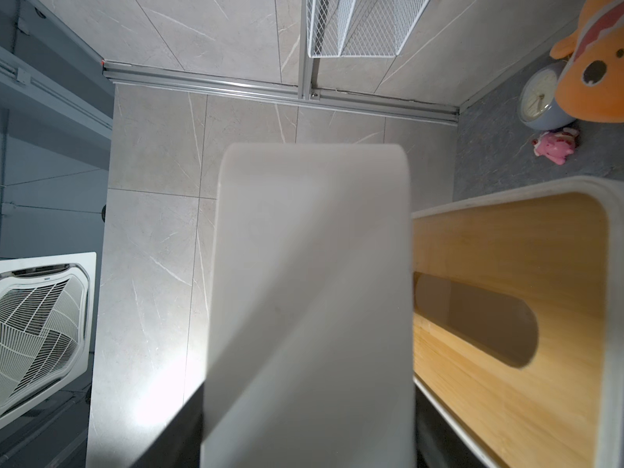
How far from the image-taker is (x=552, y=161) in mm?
424

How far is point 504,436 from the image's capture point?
117mm

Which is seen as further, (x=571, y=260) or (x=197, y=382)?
(x=197, y=382)

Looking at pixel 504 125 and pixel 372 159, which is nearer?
pixel 372 159

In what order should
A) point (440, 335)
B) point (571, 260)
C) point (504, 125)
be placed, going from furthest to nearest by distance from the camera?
point (504, 125), point (440, 335), point (571, 260)

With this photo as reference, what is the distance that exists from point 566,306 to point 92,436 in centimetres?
103.0

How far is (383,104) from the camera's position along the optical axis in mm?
725

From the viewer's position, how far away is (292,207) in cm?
7.2

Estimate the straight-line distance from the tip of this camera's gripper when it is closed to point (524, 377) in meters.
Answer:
0.091

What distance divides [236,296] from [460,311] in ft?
0.472

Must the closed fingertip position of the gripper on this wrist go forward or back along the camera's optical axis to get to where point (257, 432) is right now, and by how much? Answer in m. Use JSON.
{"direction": "back", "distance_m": 0.027}

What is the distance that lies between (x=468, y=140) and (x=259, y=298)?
727mm

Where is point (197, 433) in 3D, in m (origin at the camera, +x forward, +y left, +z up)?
(0.072, 0.031, -0.052)

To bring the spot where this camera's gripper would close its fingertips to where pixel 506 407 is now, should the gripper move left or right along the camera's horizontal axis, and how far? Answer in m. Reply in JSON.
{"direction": "right", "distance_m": 0.087}

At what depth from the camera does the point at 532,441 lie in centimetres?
10.4

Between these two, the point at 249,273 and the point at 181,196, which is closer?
the point at 249,273

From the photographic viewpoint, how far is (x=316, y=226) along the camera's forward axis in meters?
0.071

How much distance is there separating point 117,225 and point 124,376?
0.381 meters

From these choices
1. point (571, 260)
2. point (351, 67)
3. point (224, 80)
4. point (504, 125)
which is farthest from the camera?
point (224, 80)

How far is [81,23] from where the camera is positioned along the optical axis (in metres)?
0.545

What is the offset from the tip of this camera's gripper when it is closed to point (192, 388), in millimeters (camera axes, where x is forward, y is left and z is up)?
(618, 325, -343)

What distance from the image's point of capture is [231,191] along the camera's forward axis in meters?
0.073

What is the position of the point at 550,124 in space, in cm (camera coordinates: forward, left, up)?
(39.5, -35.8, 15.3)

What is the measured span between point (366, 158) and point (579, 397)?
0.106 m

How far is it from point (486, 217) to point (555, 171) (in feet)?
1.345

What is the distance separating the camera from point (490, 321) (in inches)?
5.26

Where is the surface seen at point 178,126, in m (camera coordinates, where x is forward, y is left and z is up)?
(0.711, 0.362, 0.270)
